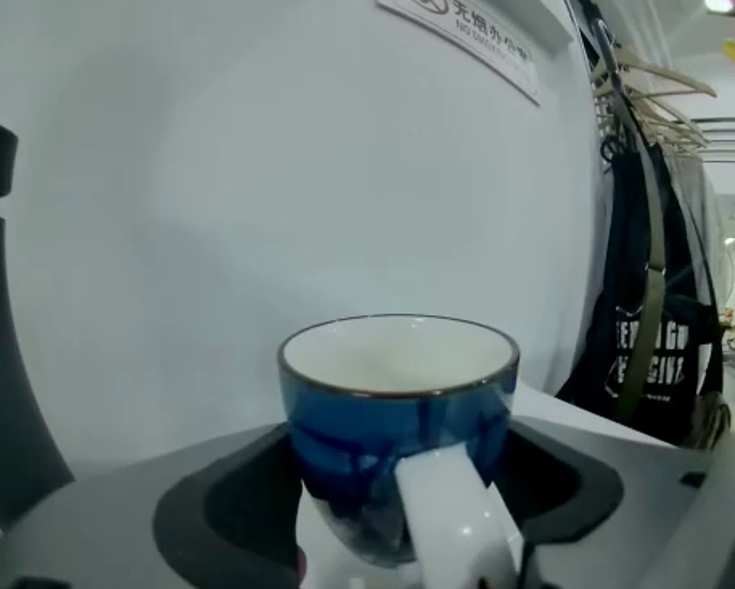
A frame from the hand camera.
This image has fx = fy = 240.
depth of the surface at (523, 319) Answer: That's 25.2cm.
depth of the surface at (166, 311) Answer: That's 12.1cm.
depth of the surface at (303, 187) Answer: That's 14.5cm.
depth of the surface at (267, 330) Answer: That's 14.6cm.
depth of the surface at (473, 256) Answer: That's 20.9cm.
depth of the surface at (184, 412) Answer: That's 12.7cm.
